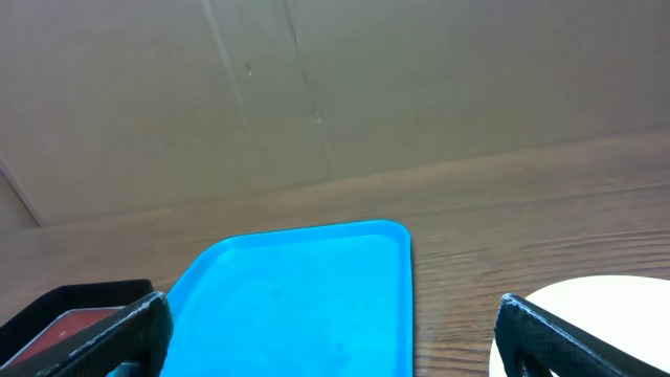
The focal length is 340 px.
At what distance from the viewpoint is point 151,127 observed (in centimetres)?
69.3

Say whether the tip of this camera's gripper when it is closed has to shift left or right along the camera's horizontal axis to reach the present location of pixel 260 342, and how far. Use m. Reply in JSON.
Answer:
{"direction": "left", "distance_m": 0.070}

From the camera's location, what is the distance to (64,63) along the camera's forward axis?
2.202 ft

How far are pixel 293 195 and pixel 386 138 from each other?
7.86 inches

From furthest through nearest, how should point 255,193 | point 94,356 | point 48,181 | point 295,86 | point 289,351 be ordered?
point 48,181 → point 255,193 → point 295,86 → point 289,351 → point 94,356

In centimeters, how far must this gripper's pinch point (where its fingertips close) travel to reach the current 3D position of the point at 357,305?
26.2

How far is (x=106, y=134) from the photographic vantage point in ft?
2.378

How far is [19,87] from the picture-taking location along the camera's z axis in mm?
719

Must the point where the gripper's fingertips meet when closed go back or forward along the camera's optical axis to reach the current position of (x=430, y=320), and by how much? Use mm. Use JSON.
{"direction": "forward", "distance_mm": 207}

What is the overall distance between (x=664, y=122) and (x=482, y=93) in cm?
26.5

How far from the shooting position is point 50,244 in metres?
0.744

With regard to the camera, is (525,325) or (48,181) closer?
(525,325)

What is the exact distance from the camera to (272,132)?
0.643 metres

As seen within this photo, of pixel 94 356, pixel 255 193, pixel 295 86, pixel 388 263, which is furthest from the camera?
pixel 255 193

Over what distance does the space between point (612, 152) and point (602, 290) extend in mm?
314

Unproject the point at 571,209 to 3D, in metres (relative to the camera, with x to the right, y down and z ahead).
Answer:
(0.275, 0.026, 0.387)

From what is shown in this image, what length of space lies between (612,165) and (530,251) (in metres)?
0.216

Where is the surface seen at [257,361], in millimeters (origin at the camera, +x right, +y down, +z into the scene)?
(-69, 161, 312)

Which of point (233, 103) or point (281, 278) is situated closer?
point (281, 278)

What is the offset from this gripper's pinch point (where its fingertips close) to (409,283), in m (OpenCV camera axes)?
(0.076, 0.058, 0.234)

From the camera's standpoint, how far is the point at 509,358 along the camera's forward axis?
3.46 inches

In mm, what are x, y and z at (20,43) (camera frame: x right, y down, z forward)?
(-622, -287, 673)

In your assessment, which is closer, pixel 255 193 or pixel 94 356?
pixel 94 356

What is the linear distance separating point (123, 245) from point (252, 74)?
40.1cm

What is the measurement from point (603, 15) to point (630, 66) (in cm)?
8.6

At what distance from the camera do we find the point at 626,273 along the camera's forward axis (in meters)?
0.290

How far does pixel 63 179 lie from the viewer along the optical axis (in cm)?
80.6
